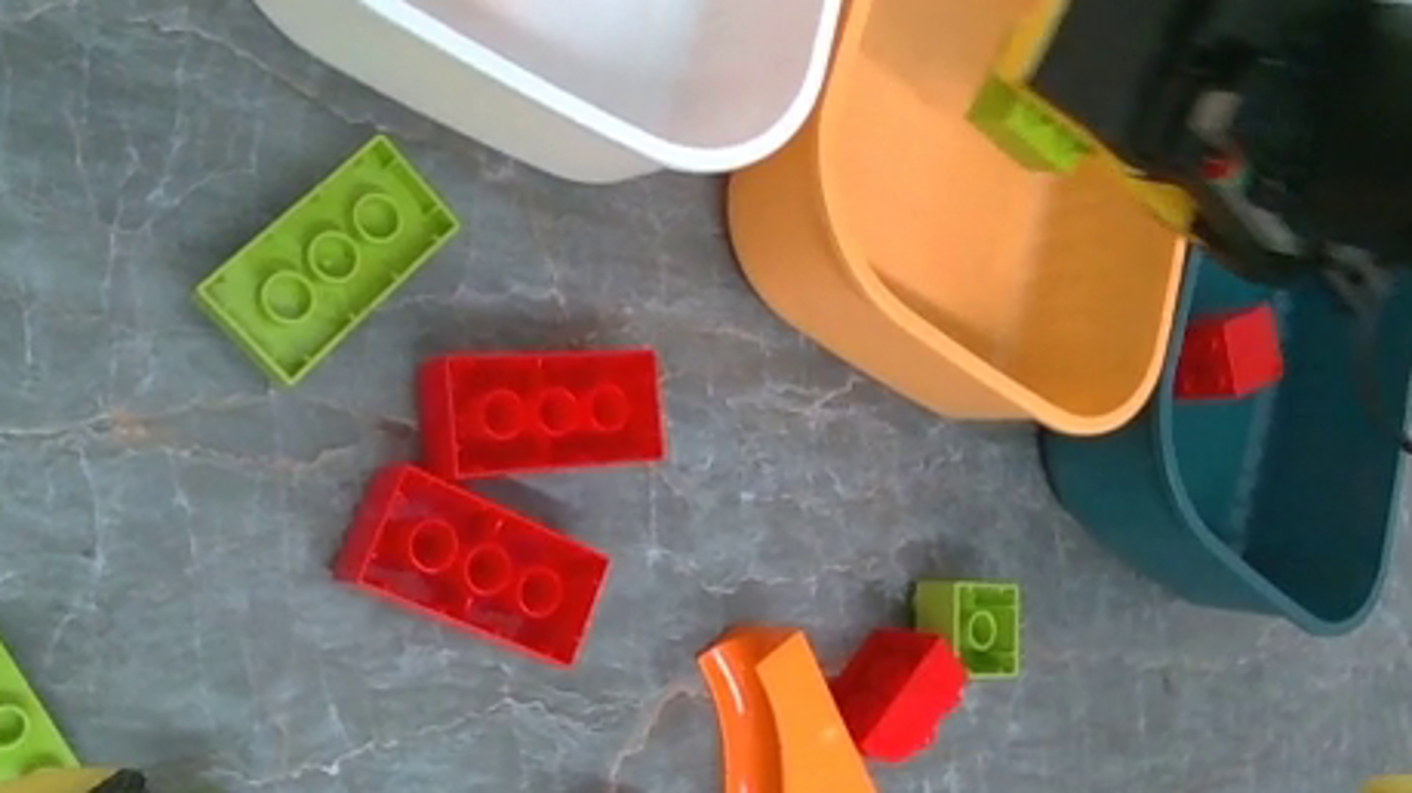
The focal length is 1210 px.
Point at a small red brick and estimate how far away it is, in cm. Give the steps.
Pixel: (902, 690)
Endpoints: (853, 736), (946, 642)
Size in pixels = √((946 − 853)² + (736 − 642)²) = 132 px
Actual size ≈ 4.3 cm
Distance from the camera = focal length × actual size / size in pixels = 1210 × 4.3 / 132 = 39.4 cm
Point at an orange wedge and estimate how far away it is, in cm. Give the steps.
Pixel: (804, 776)
Endpoints: (723, 765), (857, 744)
Size in pixels = √((857 − 723)² + (765 − 744)²) = 136 px
Actual size ≈ 4.1 cm
Distance from the camera = focal length × actual size / size in pixels = 1210 × 4.1 / 136 = 36.5 cm
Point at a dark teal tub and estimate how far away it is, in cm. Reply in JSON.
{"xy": [1272, 542], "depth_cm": 52.6}
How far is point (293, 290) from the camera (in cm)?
29.8
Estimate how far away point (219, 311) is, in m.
0.28
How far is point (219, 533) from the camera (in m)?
0.29
